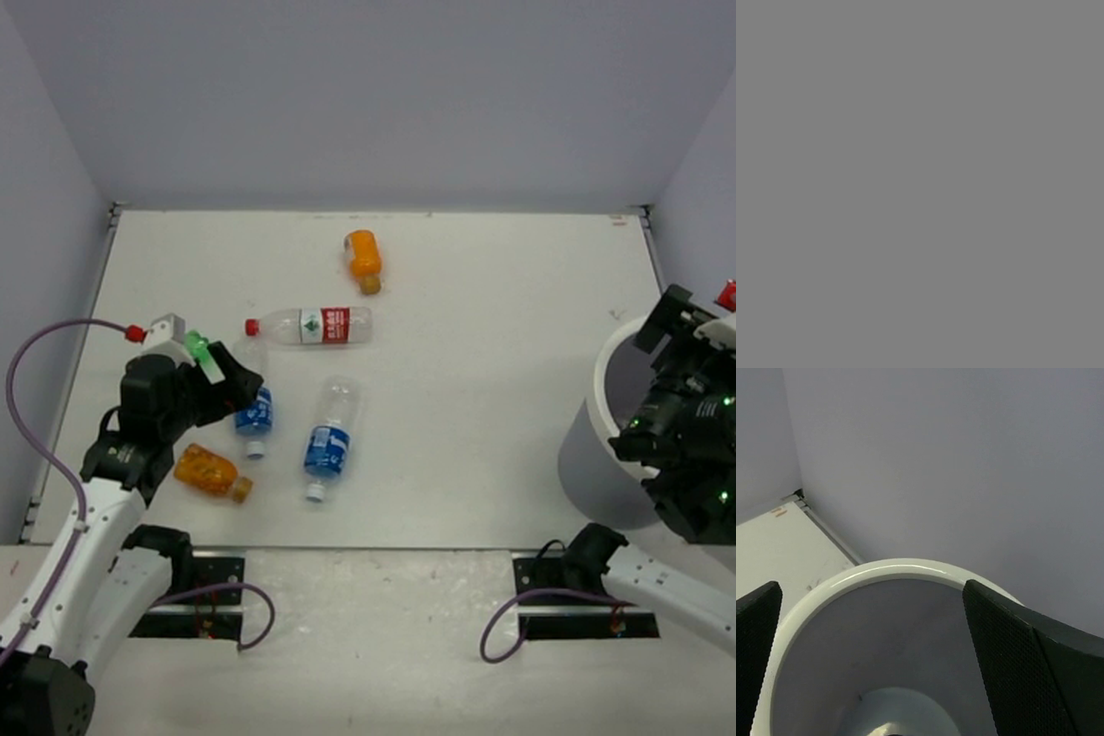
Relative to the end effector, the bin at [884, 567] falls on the right.
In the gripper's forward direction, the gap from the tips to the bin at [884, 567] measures 4.4 in.
